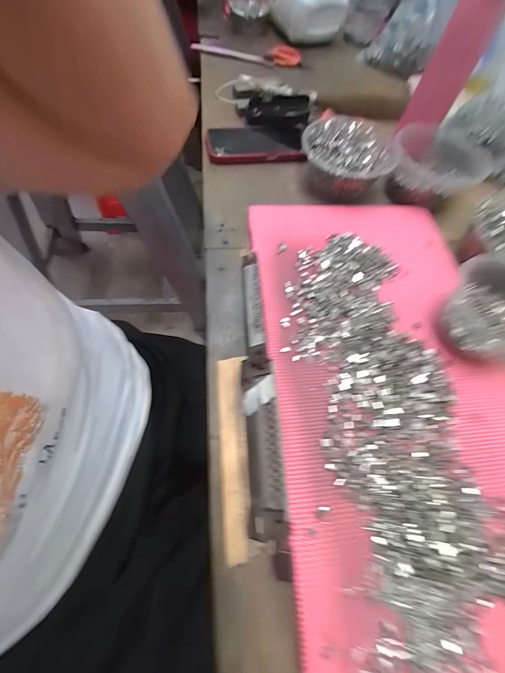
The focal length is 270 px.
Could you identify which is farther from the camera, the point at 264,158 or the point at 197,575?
the point at 264,158

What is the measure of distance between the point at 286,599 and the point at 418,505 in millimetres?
131

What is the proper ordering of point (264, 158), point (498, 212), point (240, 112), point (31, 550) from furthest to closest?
point (240, 112) → point (264, 158) → point (498, 212) → point (31, 550)

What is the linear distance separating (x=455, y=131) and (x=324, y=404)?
0.54m

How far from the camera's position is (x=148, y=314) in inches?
38.28

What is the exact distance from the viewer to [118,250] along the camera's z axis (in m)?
1.26

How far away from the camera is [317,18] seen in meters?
0.65

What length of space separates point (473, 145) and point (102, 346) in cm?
64.2

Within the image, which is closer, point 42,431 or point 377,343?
point 42,431

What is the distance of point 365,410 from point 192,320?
790mm

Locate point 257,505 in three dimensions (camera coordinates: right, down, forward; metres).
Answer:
(0.005, 0.140, 0.226)

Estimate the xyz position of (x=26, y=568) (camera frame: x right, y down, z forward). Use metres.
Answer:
(-0.194, 0.199, 0.235)

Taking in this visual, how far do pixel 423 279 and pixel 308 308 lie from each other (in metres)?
0.17

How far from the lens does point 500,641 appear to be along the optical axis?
200mm

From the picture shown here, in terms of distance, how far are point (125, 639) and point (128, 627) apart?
0.01 m

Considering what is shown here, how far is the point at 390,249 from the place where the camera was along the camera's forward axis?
36.3cm

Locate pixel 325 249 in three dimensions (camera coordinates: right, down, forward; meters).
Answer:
(0.095, -0.113, 0.356)

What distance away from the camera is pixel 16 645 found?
0.847 ft

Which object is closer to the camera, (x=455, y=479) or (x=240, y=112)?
(x=455, y=479)

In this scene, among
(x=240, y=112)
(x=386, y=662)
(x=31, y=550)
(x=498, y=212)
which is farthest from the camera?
(x=240, y=112)

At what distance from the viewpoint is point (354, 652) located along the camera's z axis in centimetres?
19.4

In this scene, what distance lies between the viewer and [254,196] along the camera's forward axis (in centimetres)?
40.8

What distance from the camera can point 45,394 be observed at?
199 millimetres
